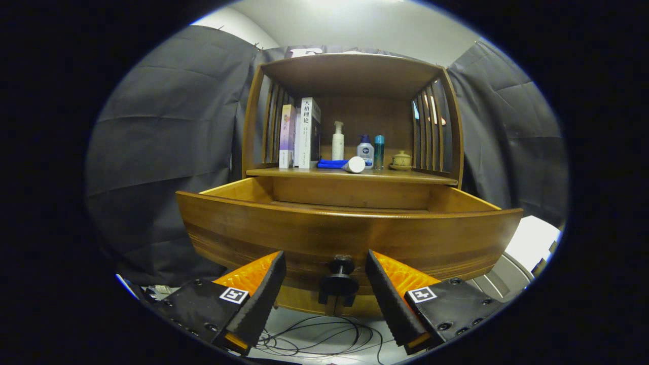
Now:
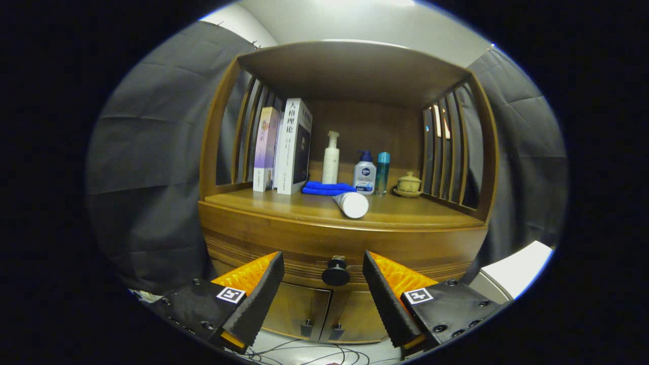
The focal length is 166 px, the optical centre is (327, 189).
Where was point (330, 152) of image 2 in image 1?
[337, 137]
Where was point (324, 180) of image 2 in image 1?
[334, 158]
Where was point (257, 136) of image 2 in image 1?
[280, 127]
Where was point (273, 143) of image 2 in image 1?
[292, 132]
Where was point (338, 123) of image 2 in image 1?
[341, 114]
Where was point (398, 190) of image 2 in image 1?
[393, 165]
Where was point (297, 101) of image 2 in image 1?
[310, 99]
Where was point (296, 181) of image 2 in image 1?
[312, 159]
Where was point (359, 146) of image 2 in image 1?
[359, 131]
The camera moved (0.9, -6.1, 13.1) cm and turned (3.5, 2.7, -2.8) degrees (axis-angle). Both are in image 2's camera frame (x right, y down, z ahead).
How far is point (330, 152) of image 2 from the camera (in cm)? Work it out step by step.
Same point in image 1: (337, 137)
Lens distortion: too large to triangulate
Estimated depth ≈ 46.0 cm
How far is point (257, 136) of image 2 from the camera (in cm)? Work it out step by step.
Same point in image 1: (280, 127)
Lens distortion: too large to triangulate
Estimated depth ≈ 36.8 cm
